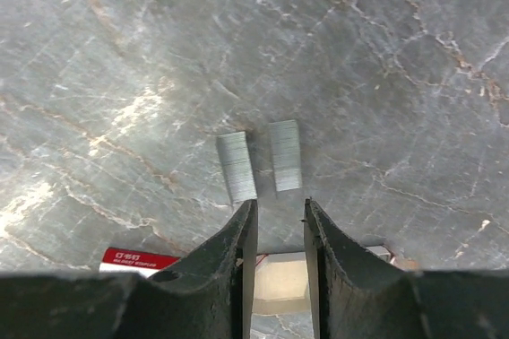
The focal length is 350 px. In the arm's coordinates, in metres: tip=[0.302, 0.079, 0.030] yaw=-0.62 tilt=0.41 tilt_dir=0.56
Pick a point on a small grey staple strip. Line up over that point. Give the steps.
Small grey staple strip: at (234, 158)
Spot straight below the gripper: (273, 185)
Offset right in the image ≈ -0.017 m
Offset up in the image ≈ 0.016 m
Image right, in the arm's axes = (cos(yaw), sin(yaw)) = (cos(-0.62), sin(-0.62)) = (0.814, -0.581)
Image up, in the arm's axes = (-sin(yaw), cos(yaw)) = (0.581, 0.814)
Move = offset right × image right + offset up × image up = -0.017 × (0.814, -0.581) + 0.016 × (0.581, 0.814) = (-0.005, 0.023) m
New position = tip + move = (0.302, 0.079) + (-0.005, 0.023) = (0.297, 0.102) m
Distance to move = √((-0.005)² + 0.023²) = 0.024 m
Lined up already (within 0.02 m)? 0.024 ≥ 0.02, so no
